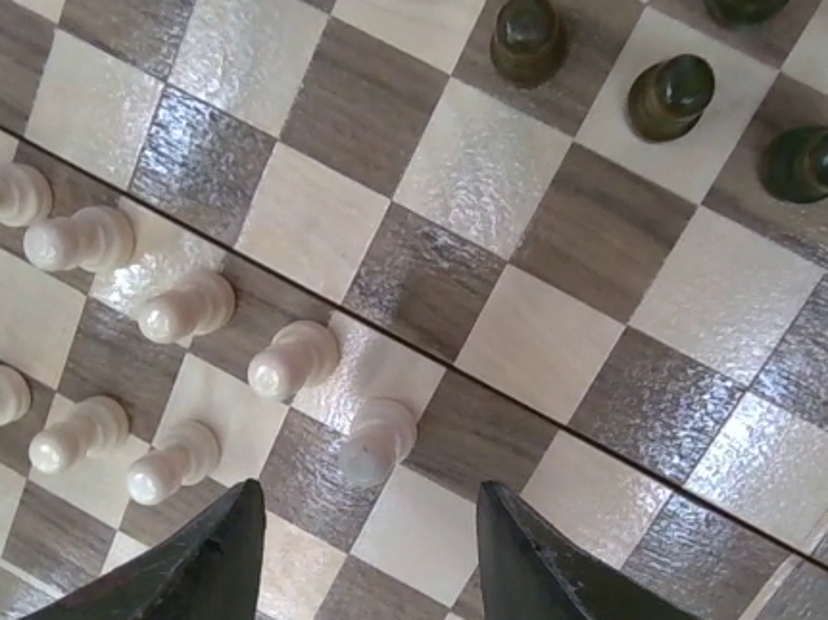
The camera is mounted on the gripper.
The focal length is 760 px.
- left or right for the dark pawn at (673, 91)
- right
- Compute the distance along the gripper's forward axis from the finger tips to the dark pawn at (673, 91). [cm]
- 4.8 centimeters
